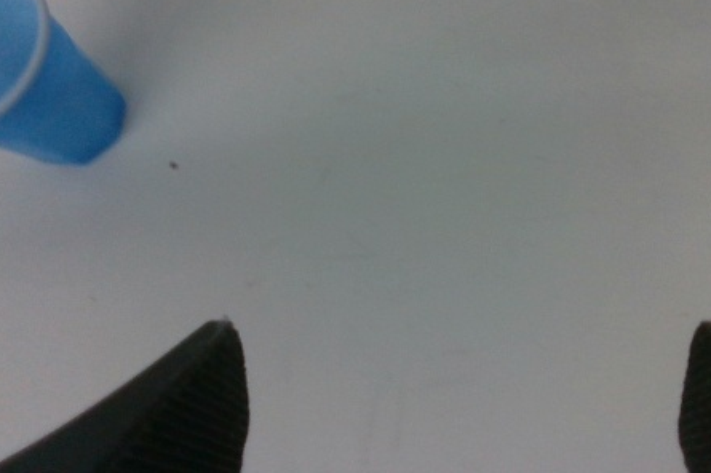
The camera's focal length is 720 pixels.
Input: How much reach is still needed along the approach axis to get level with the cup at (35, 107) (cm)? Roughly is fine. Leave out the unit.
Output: 18
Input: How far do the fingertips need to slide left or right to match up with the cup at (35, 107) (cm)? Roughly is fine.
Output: left: 16
